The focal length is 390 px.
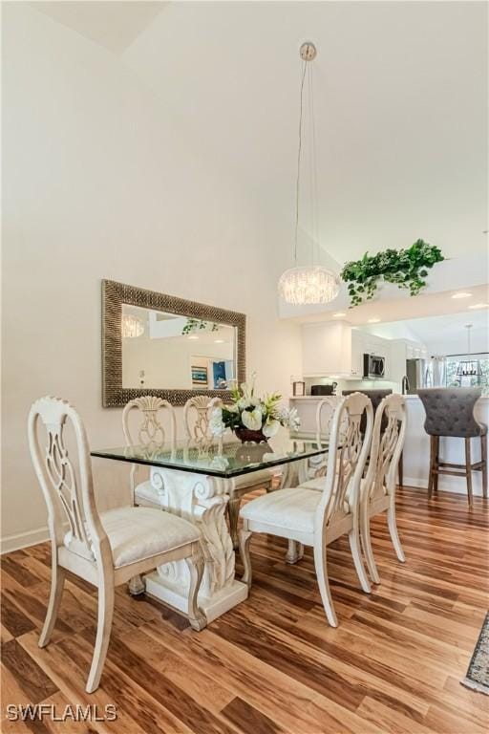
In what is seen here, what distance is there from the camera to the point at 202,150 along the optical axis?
4.38 metres

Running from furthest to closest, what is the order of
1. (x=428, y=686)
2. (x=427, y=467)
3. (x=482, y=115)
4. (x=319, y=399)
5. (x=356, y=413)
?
(x=319, y=399) > (x=427, y=467) > (x=482, y=115) > (x=356, y=413) > (x=428, y=686)

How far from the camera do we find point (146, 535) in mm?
1562

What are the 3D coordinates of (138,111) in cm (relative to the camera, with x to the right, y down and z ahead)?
(-100, -241, 371)

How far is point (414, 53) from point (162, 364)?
3.32 m

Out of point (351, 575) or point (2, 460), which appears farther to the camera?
point (2, 460)

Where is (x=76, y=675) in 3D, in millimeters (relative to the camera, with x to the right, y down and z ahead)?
(-623, 1145, 1461)

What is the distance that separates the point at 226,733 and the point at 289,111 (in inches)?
179

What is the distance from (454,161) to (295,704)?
14.9 feet

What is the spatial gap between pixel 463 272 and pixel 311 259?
252 cm

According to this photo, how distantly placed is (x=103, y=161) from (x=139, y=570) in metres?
3.31

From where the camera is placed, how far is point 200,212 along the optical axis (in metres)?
4.37

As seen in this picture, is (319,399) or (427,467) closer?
(427,467)

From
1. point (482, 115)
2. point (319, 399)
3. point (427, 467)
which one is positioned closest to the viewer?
point (482, 115)

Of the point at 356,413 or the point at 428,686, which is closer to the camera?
the point at 428,686

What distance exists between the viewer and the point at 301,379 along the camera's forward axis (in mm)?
5793

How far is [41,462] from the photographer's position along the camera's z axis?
1567mm

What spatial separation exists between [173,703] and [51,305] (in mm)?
2645

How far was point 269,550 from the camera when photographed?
2.63 meters

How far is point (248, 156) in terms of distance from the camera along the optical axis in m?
4.53

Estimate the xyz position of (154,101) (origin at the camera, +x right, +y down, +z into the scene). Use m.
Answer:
(-0.88, -2.60, 3.85)

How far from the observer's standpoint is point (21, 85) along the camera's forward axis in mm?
2891

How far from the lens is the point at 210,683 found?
1410 millimetres
